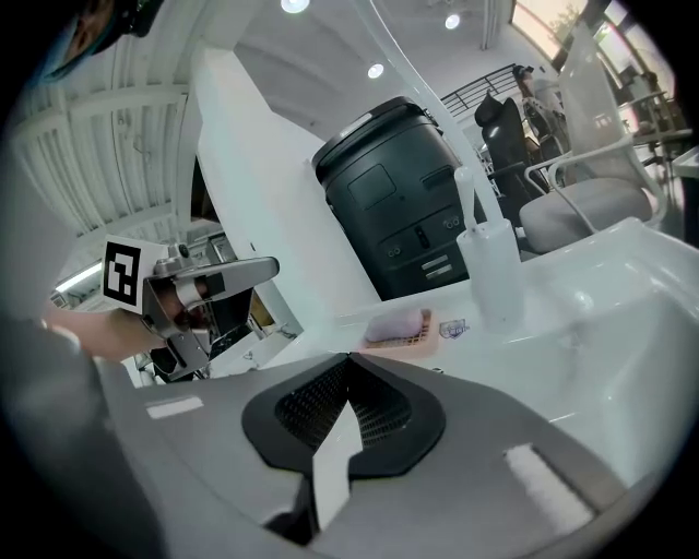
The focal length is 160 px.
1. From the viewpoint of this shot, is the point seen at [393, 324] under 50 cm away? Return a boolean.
true
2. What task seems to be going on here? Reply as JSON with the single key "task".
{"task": "handling or tidying items at a white basin with hand-held grippers"}
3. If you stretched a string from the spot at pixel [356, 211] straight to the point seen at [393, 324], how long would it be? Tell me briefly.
The distance is about 49.9 cm.
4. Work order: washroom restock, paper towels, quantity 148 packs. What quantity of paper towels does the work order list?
148 packs
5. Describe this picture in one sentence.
A fisheye view from a gripper shows a glossy white basin with a pinkish tray on its rim, a second gripper held at the left, and a big black container and chairs in the background.
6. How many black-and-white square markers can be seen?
There is one black-and-white square marker.
